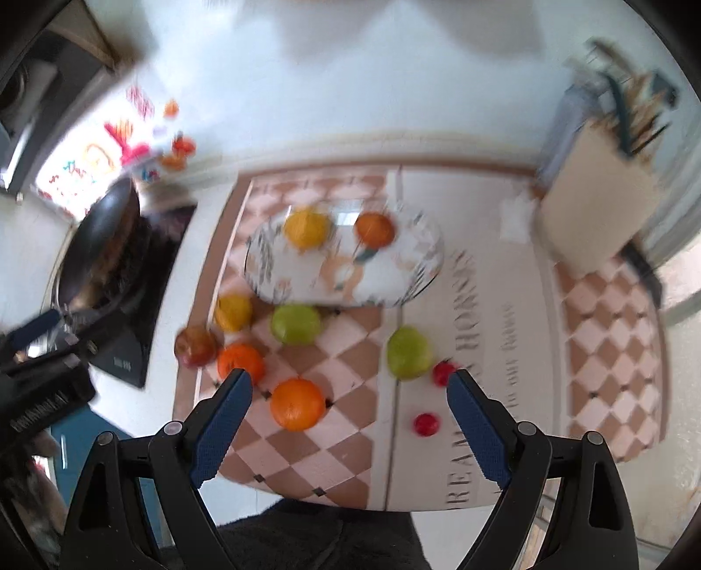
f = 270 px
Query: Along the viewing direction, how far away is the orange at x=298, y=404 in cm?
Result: 27.9 cm
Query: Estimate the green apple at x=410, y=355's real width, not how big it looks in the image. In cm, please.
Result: 4.9 cm
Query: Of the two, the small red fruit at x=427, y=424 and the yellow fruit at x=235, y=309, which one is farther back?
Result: the yellow fruit
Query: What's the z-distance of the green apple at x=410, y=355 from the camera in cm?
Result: 28.0 cm
